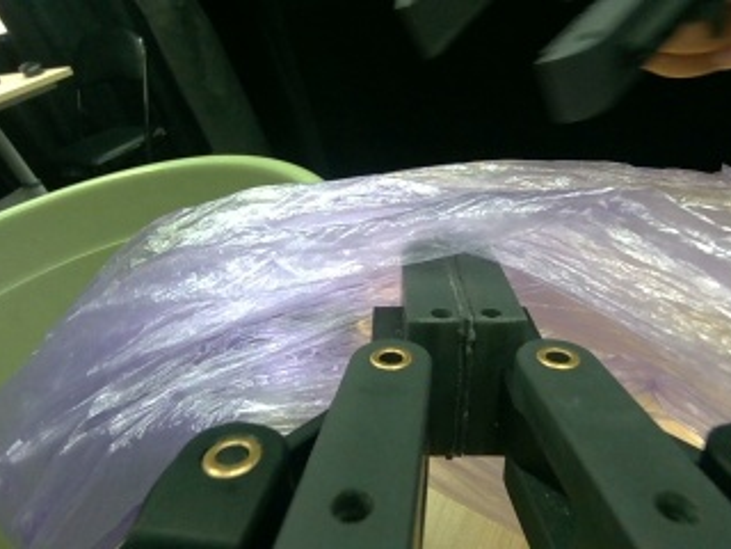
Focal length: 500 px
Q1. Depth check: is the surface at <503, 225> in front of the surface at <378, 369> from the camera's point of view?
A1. No.

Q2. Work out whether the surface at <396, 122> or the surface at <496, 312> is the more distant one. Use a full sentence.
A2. Ranking the surface at <396, 122> and the surface at <496, 312> by depth, the farther comes out as the surface at <396, 122>.

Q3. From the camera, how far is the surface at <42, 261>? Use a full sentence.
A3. Along the camera's viewing axis, the surface at <42, 261> is 24.6 cm out.

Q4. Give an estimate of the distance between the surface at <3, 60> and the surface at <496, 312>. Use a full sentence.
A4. As the crow flies, the surface at <3, 60> to the surface at <496, 312> is 227.4 cm.

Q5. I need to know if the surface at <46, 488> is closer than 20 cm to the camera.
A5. Yes.

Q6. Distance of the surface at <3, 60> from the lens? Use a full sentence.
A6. Relative to the camera, the surface at <3, 60> sits at a depth of 181.5 cm.

